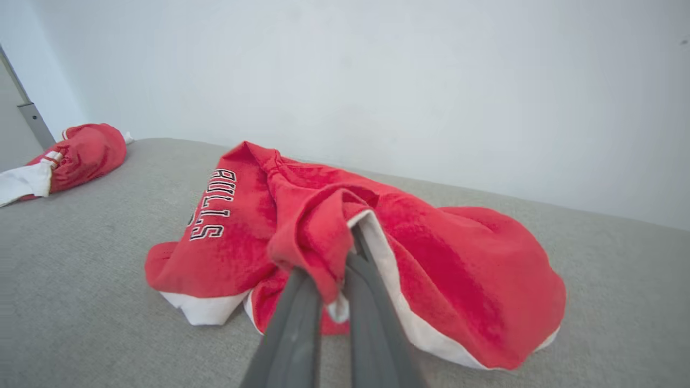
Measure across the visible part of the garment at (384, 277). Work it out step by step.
True size ≈ 26.2 cm
Endpoints: (188, 224), (559, 326)
Size in the image = √((559 - 188)² + (326 - 224)²) = 385 px
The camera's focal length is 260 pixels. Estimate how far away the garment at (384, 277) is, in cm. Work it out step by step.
Depth = focal length · true size / size in the image = 260 · 26.2 / 385 = 17.7 cm
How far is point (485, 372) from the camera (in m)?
0.162
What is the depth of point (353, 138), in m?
0.563
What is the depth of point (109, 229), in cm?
27.6
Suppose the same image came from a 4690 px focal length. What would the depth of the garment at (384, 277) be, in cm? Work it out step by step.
Depth = focal length · true size / size in the image = 4690 · 26.2 / 385 = 319.2 cm
